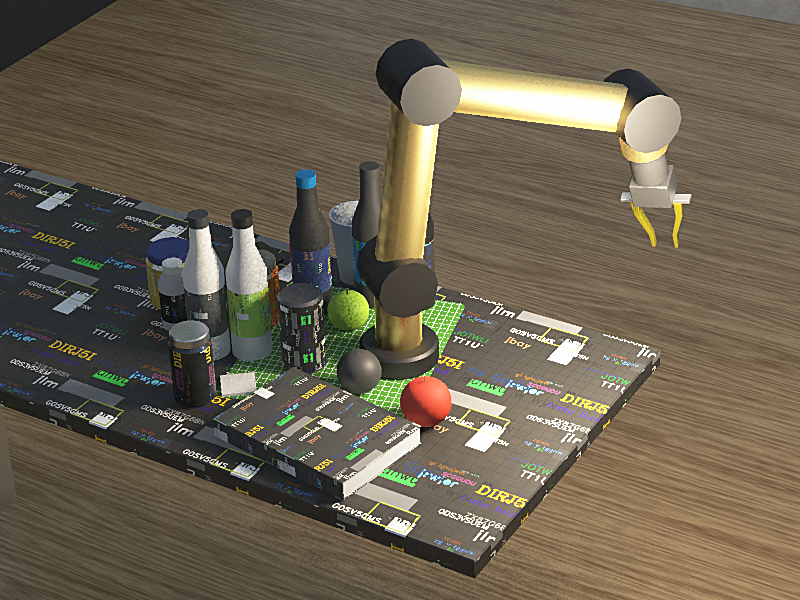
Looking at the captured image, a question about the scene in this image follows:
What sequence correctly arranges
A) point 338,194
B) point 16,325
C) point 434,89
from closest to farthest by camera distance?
point 434,89, point 16,325, point 338,194

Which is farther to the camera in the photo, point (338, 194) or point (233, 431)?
point (338, 194)

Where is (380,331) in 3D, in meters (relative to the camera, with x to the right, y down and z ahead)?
(-0.028, 0.046, 2.692)

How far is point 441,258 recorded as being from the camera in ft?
15.102

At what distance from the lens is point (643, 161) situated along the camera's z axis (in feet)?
8.693

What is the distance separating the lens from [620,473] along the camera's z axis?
3.833 m

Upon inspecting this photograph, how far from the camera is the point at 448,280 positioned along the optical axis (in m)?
4.512

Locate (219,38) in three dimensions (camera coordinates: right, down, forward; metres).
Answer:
(-0.563, -0.816, 5.803)

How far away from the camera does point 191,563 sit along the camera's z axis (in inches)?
142.60

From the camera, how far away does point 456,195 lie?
4881 millimetres

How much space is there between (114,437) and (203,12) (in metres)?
3.562

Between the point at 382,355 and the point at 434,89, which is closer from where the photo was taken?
the point at 434,89

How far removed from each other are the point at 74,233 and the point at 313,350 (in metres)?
0.607

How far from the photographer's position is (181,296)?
2.794 metres

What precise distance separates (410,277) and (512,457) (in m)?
0.296

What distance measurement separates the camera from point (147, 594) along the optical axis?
11.636ft

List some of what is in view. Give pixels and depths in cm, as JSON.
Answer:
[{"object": "book", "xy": [318, 432], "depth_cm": 253.8}, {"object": "ball", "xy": [359, 371], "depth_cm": 262.7}]

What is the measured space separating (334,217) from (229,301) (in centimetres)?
27.9
